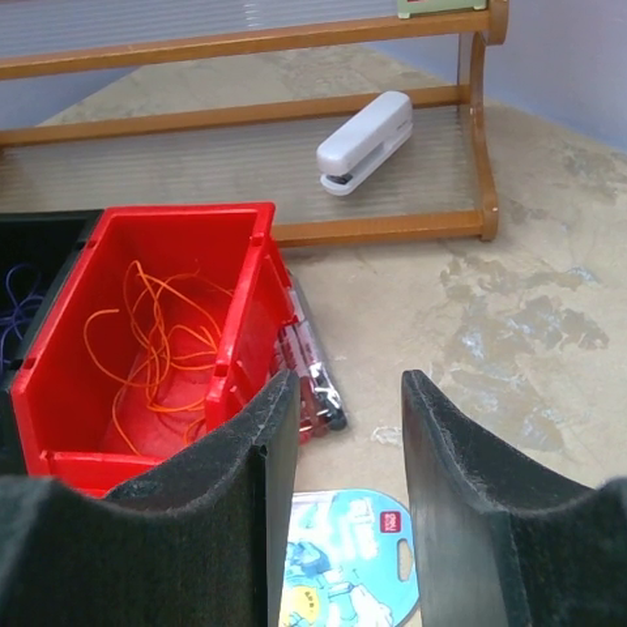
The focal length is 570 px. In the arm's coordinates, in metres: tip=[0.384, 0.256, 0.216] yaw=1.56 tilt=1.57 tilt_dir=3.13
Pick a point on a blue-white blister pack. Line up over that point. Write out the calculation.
Blue-white blister pack: pixel (346, 588)
Where the gripper would land: (396, 582)
Offset right in the picture ≈ -0.028 m
Offset up in the picture ≈ -0.002 m
Picture right, in the arm's axes = (cos(yaw), sin(yaw)) = (cos(1.56), sin(1.56)) = (0.011, 1.000)
Picture up, in the arm's axes = (-sin(yaw), cos(yaw)) = (-1.000, 0.011)
Move = offset right * picture right + offset up * picture up = -0.028 * (0.011, 1.000) + (-0.002) * (-1.000, 0.011) = (0.002, -0.028) m
Target = tip + move = (0.384, 0.256) + (0.002, -0.028) = (0.386, 0.228) m
Distance to move = sqrt(0.002^2 + (-0.028)^2) = 0.028 m
Already lined up (within 0.02 m)? 0.028 >= 0.02, so no
